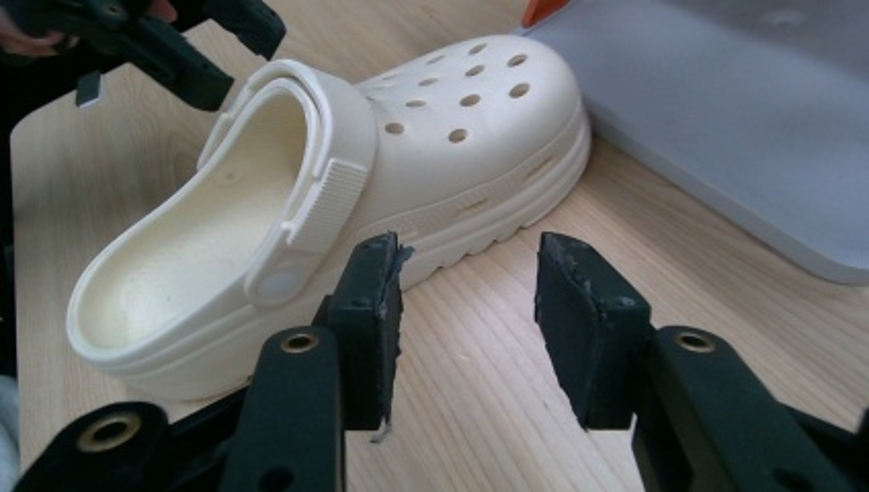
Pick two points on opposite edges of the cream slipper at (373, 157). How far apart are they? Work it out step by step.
Actual size ~ 24.2 cm
Endpoints: (67, 328), (558, 55)
Size in pixels = sqrt((558 - 67)**2 + (328 - 55)**2) = 562 px
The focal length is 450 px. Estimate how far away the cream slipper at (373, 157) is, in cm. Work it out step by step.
Distance = focal length * actual size / size in pixels = 450 * 24.2 / 562 = 19.4 cm
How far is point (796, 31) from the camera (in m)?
0.255
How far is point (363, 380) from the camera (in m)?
0.076
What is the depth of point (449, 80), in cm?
20.3
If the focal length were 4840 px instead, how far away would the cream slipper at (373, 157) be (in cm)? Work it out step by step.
Distance = focal length * actual size / size in pixels = 4840 * 24.2 / 562 = 208.4 cm
